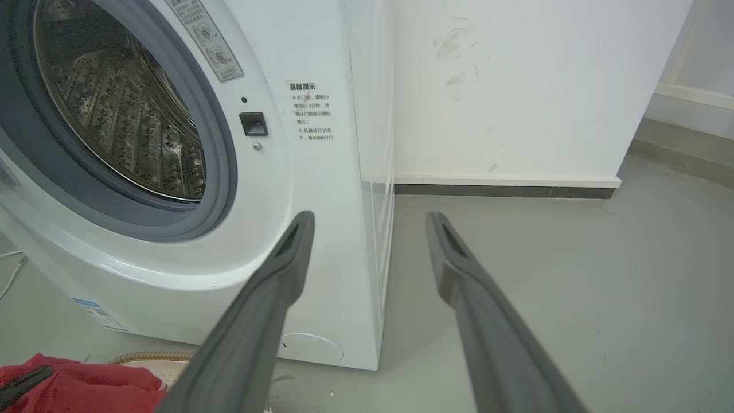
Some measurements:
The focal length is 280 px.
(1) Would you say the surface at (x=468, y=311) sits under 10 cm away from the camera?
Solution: Yes
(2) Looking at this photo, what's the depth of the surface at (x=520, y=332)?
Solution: 6.4 cm
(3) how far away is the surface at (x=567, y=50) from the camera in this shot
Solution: 65.5 cm
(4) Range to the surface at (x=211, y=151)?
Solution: 28.2 cm
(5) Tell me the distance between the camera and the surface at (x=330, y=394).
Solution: 49.7 cm
